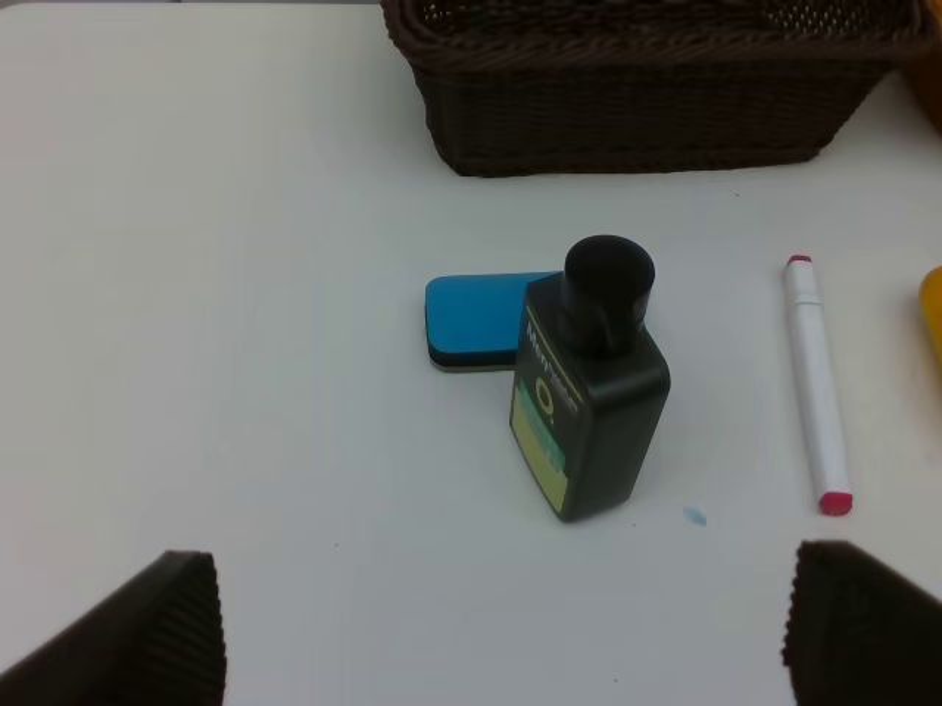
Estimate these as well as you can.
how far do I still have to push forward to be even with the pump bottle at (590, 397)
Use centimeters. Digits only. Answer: 18.8
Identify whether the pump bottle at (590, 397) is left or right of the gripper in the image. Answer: right
